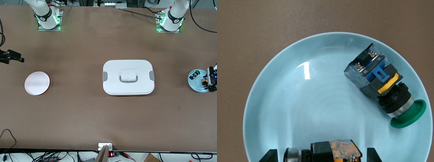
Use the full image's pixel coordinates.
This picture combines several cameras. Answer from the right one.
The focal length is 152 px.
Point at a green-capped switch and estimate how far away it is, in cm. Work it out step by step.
Pixel: (382, 89)
Endpoints: (357, 56), (415, 120)
Span in pixels = √((415 − 357)² + (120 − 56)²) = 86 px
Actual span ≈ 7.7 cm
Distance from the camera = focal length × actual span ÷ span in pixels = 152 × 7.7 ÷ 86 = 13.6 cm
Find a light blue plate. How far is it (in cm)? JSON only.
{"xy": [304, 109], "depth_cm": 16.2}
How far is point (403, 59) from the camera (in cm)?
14.7
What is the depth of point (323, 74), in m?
0.163
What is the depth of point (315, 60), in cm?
16.2
